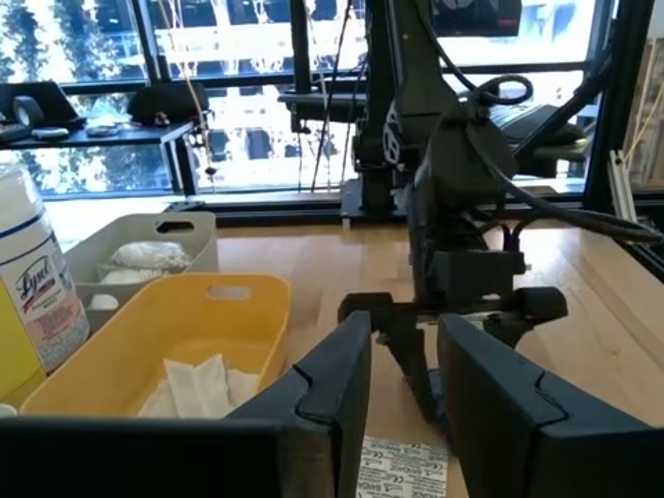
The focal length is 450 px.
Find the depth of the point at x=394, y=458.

33.3 cm

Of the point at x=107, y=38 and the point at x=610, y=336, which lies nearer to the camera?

the point at x=610, y=336

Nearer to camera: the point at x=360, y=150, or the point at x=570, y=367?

the point at x=570, y=367

